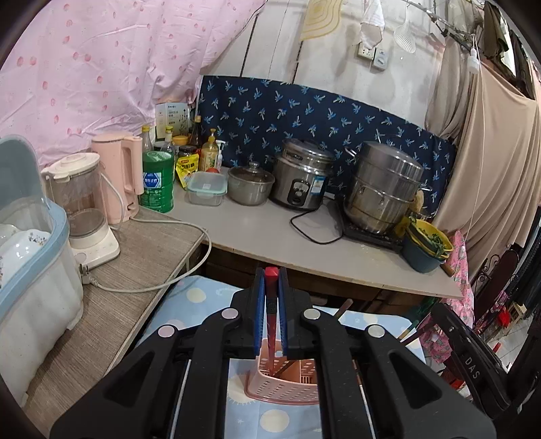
The pink perforated utensil basket is at a depth of 0.212 m.
Between the pink kettle and the grey counter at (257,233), the one lying at greater depth is the grey counter.
The physical width of the lidded pot comes out to 0.172 m.
From the camera's viewpoint, the farther of the pale blue tablecloth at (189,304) and the rice cooker is the rice cooker.
The z-distance from the camera to the green bottle is 0.560 m.
